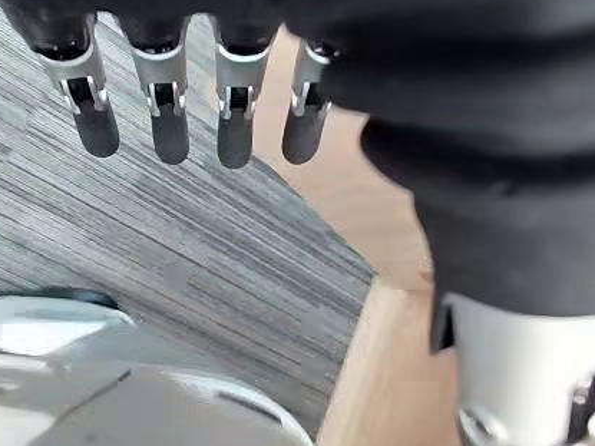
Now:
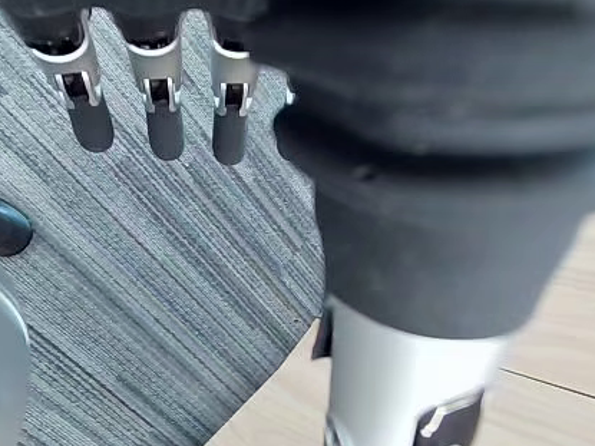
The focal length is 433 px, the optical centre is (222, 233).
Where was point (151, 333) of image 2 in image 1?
[218, 336]
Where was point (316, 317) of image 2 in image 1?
[371, 272]
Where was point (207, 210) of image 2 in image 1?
[233, 199]
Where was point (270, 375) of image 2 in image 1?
[343, 341]
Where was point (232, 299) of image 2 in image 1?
[285, 279]
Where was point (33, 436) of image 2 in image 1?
out of view
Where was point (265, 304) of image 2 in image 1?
[319, 275]
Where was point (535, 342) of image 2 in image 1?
out of view
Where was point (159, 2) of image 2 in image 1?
on the gripper
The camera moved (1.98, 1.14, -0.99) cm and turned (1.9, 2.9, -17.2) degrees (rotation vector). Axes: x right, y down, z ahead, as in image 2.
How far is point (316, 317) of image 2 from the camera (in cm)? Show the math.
Match in image 1: (371, 272)
Lens distortion: small
With the camera's turn undone = (371, 272) rotated by (-1.9, -2.9, 17.2) degrees = (328, 324)
Disparity in x = 328 - 316 = 12 px
Pixels from centre = 328 - 222 = 106 px
Depth = (focal length × move right - pixels from centre × move ahead) / disparity = (433 × 1.98 - 106 × (-0.99)) / 12 = (857.34 - (-104.94)) / 12 = 962.28 / 12 = 80.2 cm
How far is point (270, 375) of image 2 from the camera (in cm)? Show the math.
Match in image 1: (343, 341)
Lens distortion: small
With the camera's turn undone = (343, 341) rotated by (-1.9, -2.9, 17.2) degrees = (282, 383)
Disparity in x = 282 - 270 = 12 px
Pixels from centre = 282 - 222 = 60 px
Depth = (focal length × move right - pixels from centre × move ahead) / disparity = (433 × 1.98 - 60 × (-0.99)) / 12 = (857.34 - (-59.4)) / 12 = 916.74 / 12 = 76.4 cm
